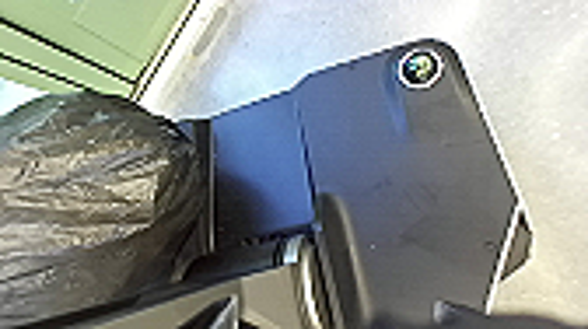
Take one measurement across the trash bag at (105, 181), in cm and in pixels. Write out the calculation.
Real size: about 22.2 cm
Endpoints: (105, 96), (105, 299)
Apparent size = 299 - 96 = 203 px
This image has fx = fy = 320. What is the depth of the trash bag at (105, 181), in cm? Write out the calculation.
Distance from the camera = focal length * real size / apparent size = 320 * 22.2 / 203 = 35.0 cm
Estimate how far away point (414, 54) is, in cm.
43.1
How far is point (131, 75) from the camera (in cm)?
91.3
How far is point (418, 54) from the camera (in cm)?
43.0
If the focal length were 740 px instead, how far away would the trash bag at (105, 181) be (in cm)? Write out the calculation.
Distance from the camera = focal length * real size / apparent size = 740 * 22.2 / 203 = 80.9 cm
